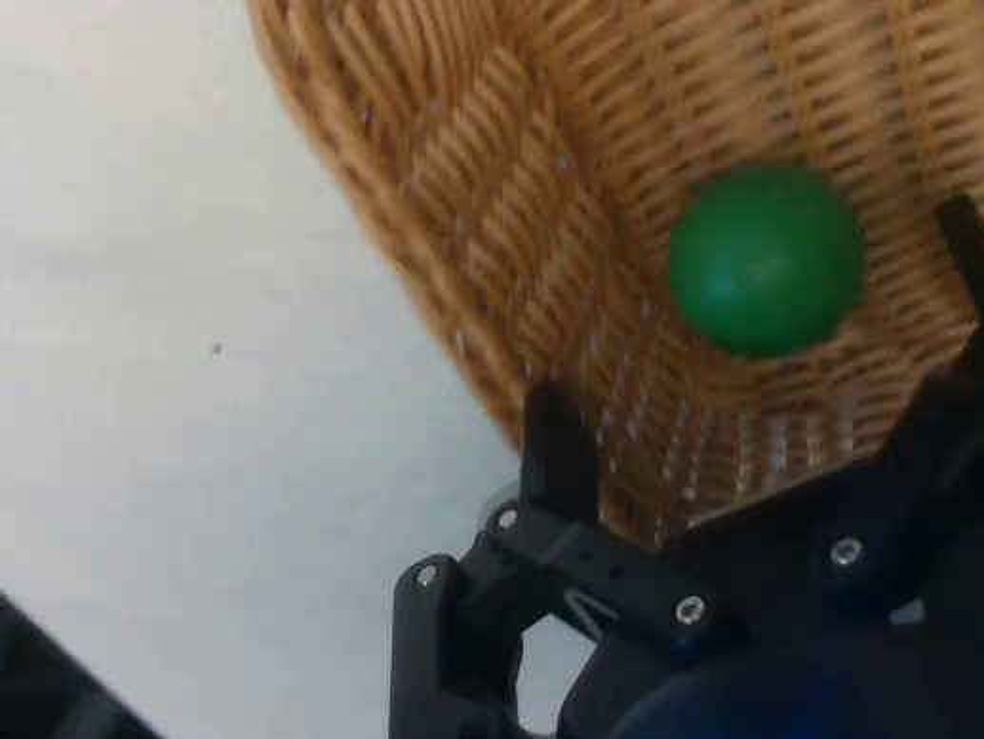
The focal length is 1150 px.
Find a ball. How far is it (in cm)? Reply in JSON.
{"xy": [766, 258], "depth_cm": 24.9}
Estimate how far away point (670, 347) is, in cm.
30.6
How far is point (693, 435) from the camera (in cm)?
30.8
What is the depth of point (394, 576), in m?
0.42
